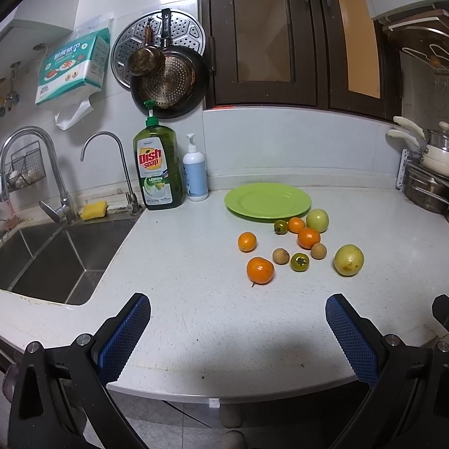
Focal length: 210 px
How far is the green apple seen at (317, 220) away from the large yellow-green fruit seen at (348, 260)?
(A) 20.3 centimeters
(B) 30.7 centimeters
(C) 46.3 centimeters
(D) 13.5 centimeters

(D)

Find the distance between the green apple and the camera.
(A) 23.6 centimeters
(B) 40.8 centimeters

(B)

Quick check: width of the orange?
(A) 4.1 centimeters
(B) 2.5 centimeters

(A)

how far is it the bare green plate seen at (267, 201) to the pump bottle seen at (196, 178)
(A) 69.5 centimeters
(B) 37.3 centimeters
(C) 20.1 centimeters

(C)

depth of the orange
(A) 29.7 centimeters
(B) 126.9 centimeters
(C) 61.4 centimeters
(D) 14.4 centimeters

(A)

